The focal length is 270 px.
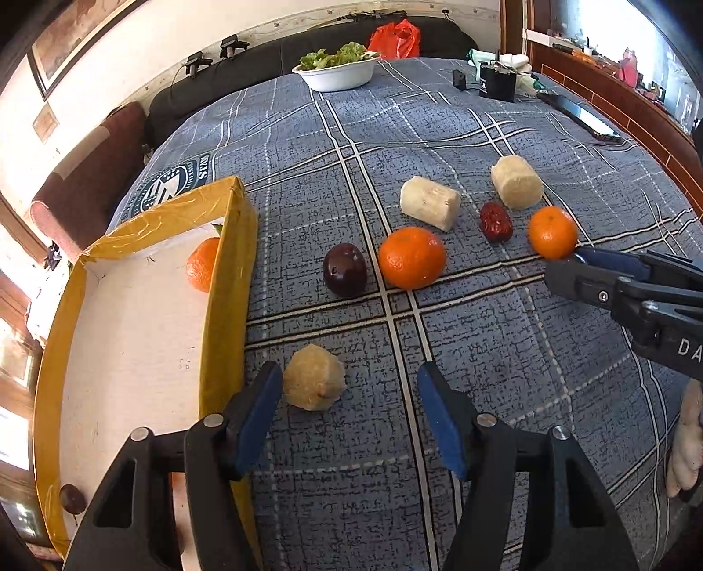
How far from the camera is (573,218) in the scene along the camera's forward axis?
0.15 metres

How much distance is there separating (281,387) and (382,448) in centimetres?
5.3

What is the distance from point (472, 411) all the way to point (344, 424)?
0.06 meters

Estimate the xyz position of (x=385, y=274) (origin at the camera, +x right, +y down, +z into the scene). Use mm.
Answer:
(18, -11, 138)

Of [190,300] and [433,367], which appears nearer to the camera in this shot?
[433,367]

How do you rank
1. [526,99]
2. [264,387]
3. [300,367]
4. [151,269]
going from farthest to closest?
1. [526,99]
2. [151,269]
3. [300,367]
4. [264,387]

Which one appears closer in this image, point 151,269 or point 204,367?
point 204,367

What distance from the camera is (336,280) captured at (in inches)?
5.48

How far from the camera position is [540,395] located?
0.10 metres

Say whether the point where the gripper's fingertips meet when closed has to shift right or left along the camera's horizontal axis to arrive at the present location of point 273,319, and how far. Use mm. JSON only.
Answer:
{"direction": "left", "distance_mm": 45}

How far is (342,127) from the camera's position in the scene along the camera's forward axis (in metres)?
0.26

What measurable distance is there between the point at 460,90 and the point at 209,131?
41.3 cm

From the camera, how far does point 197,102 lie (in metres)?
0.95

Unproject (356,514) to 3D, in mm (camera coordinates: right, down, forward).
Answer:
(2, 98, 92)

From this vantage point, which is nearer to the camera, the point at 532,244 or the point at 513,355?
the point at 513,355

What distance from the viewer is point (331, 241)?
0.18 m

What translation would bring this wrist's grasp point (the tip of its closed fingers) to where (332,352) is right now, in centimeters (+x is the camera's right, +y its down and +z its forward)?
(-0.9, -0.6, 0.7)

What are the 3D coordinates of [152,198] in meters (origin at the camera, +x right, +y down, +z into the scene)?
(-0.262, -0.129, 0.270)

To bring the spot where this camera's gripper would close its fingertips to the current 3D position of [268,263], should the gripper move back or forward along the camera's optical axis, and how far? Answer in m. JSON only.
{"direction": "forward", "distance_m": 0.046}

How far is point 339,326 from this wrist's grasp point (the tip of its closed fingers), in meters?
0.02

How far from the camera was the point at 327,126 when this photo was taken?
0.27 meters

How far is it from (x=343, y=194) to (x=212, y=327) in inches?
5.52

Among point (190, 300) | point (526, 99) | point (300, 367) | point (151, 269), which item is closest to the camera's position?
point (300, 367)

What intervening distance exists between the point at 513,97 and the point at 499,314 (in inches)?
14.74

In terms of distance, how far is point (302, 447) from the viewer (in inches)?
4.46

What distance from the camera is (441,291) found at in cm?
14.5

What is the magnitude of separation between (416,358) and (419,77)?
0.48 metres
